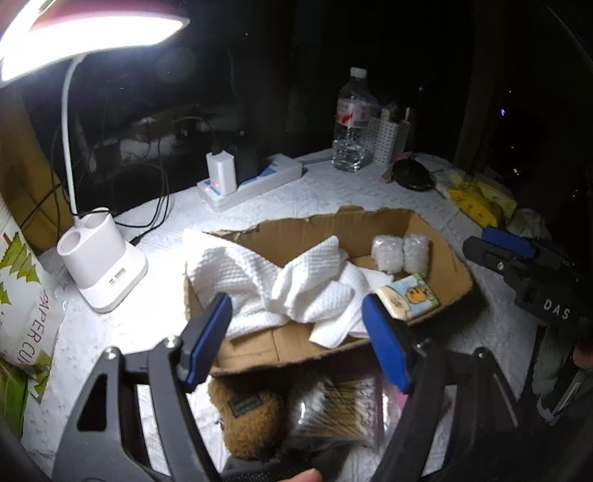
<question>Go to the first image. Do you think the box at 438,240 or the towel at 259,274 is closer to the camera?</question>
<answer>the towel</answer>
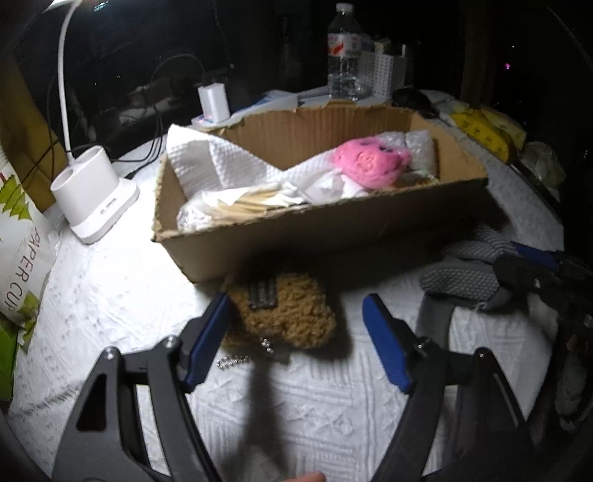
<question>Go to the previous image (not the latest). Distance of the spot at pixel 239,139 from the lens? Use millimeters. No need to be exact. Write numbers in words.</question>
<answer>three hundred twenty-two millimetres</answer>
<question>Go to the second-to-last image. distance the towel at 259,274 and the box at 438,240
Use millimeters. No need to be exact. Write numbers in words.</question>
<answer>two hundred four millimetres</answer>
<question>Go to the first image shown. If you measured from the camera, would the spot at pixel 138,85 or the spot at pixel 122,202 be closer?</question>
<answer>the spot at pixel 138,85</answer>
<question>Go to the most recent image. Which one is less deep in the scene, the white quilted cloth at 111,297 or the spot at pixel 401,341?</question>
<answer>the spot at pixel 401,341</answer>
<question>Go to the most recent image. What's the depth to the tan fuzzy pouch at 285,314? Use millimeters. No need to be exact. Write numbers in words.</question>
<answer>one hundred sixteen millimetres</answer>
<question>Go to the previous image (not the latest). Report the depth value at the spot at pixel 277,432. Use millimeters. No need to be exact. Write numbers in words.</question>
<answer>one hundred sixteen millimetres</answer>
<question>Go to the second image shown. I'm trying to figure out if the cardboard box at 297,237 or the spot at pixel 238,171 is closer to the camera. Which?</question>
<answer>the cardboard box at 297,237</answer>
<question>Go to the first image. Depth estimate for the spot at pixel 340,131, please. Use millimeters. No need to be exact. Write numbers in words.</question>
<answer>four hundred sixteen millimetres</answer>
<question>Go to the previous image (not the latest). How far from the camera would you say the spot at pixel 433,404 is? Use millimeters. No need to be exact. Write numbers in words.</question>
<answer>forty-three millimetres</answer>
